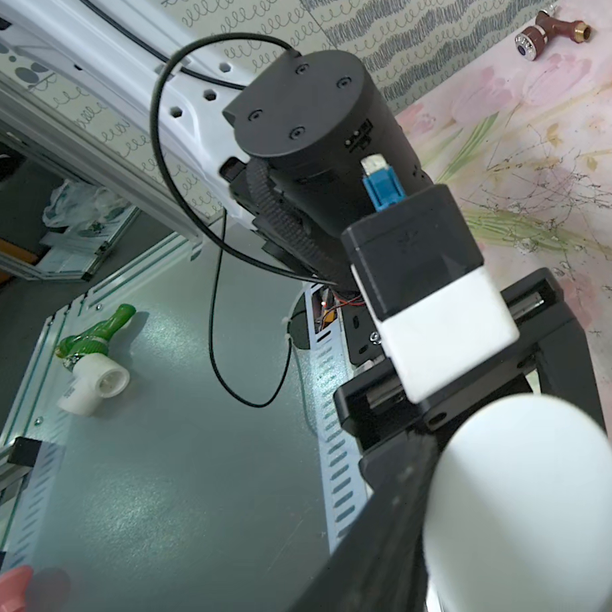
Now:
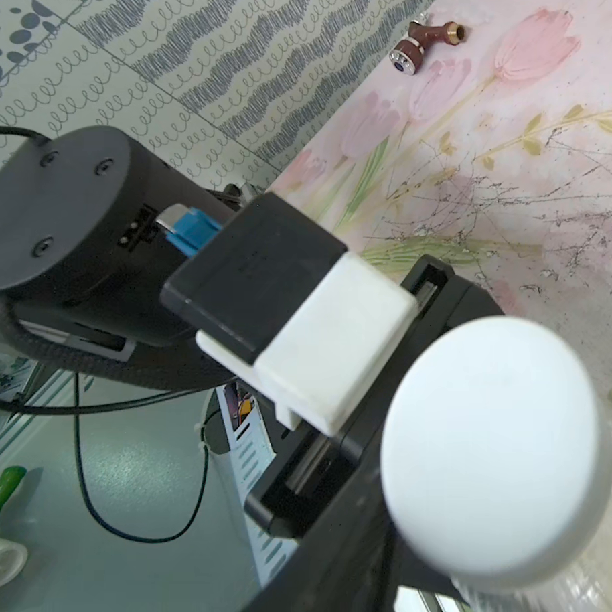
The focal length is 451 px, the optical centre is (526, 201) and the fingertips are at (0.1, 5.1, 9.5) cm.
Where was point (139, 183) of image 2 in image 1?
[366, 101]
